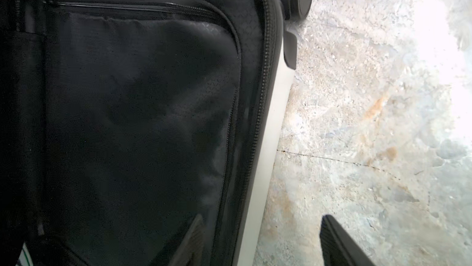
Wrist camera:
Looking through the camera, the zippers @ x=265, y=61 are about 10.9 centimeters away.
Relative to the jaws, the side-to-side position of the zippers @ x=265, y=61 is 0.2 centimeters right.
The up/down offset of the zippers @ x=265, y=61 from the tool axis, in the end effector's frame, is 5.7 centimeters up.
